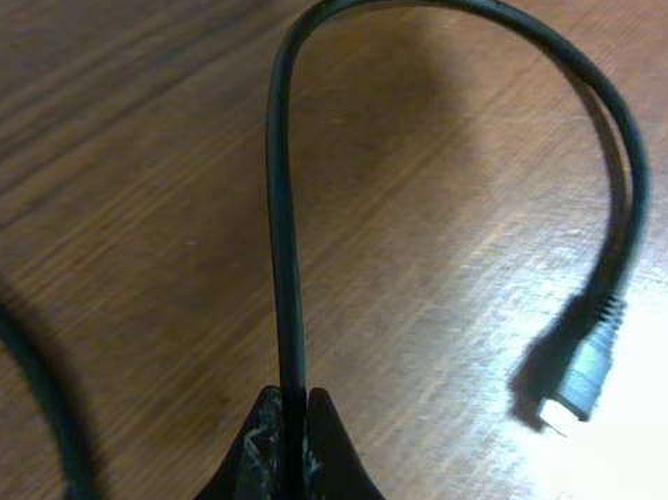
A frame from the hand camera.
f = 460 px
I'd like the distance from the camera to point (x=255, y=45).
15.9 cm
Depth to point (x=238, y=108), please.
15.0 cm
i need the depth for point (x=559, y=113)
17.2 cm
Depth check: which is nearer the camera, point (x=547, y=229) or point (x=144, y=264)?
Point (x=144, y=264)
